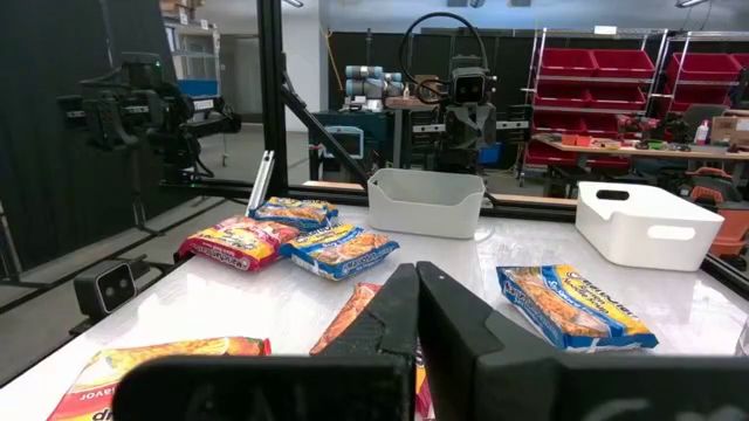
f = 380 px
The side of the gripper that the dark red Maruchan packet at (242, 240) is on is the left.
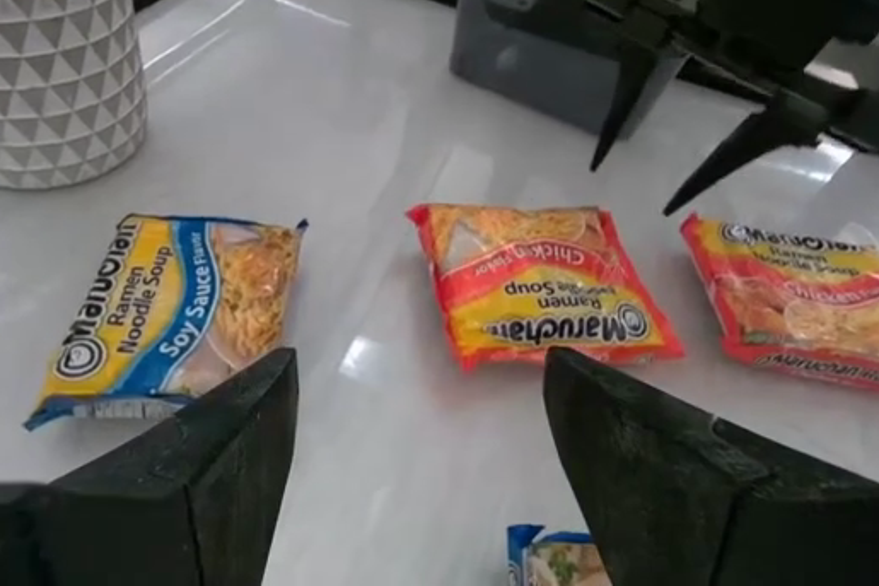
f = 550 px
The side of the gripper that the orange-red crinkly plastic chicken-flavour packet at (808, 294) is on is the right.
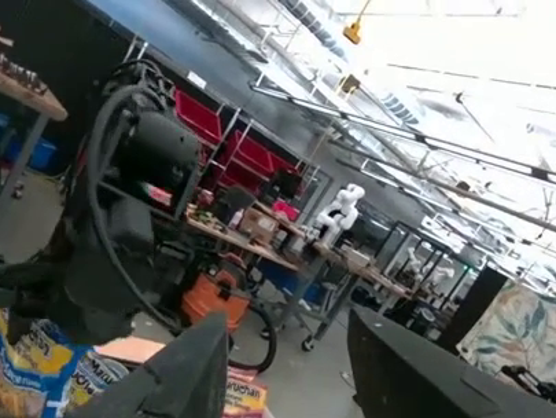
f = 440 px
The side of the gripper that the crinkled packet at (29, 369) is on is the left.
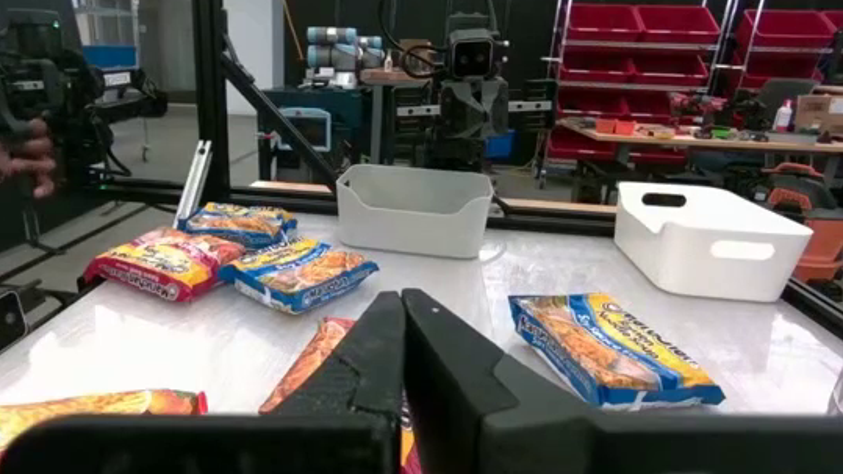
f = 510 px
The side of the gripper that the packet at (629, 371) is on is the right.
